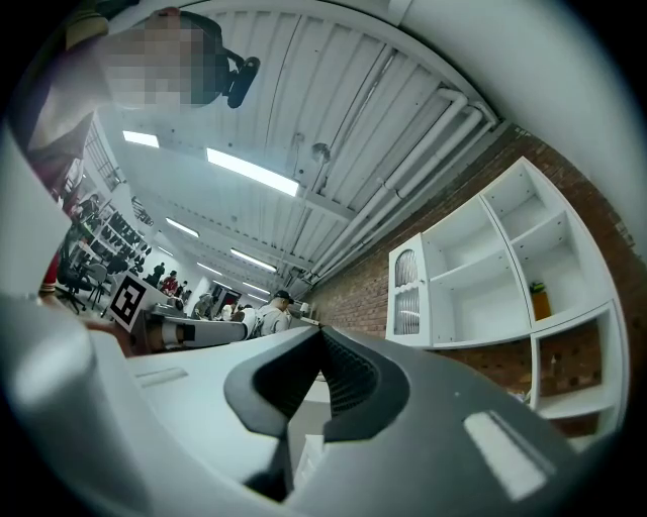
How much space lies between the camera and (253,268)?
15.203ft

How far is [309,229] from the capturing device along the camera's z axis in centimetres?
274.8

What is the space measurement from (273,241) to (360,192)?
227.2 centimetres

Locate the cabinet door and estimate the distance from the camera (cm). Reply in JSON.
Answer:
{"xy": [406, 294], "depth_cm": 80.7}

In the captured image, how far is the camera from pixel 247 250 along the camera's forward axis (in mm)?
3893

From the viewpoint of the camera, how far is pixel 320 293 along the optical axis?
3.59 m

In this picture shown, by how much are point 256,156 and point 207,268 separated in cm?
519.5

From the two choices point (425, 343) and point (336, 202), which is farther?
point (336, 202)

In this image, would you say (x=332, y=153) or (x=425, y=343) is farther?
(x=332, y=153)

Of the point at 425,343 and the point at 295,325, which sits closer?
the point at 425,343

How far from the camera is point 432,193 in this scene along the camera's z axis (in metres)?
1.25

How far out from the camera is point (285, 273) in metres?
4.49

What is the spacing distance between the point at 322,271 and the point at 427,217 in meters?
2.17

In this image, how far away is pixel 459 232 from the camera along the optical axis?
0.74 metres

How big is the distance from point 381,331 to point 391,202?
1.24 m

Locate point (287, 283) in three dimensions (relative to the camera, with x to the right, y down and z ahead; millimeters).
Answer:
(-1118, 919, 4528)

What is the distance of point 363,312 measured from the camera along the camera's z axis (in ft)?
5.41

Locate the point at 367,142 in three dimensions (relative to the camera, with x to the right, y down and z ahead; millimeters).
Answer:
(443, -1135, 1336)
